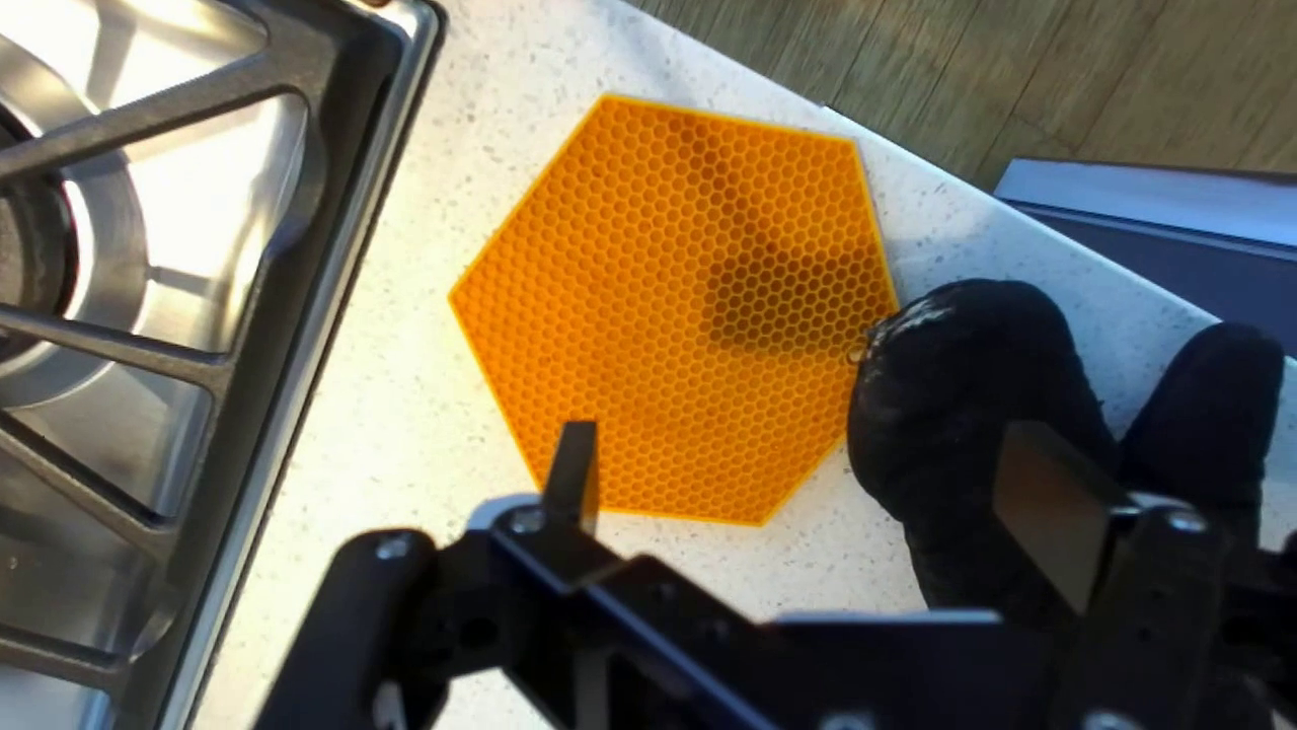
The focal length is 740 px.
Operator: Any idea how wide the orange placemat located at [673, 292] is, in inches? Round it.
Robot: Around 6 inches across.
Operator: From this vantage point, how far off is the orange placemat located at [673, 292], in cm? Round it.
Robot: About 29 centimetres.
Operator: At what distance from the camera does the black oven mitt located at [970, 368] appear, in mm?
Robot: I'd estimate 279 millimetres.
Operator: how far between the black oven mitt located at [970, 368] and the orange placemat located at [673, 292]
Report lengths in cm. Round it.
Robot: Estimated: 12 centimetres.
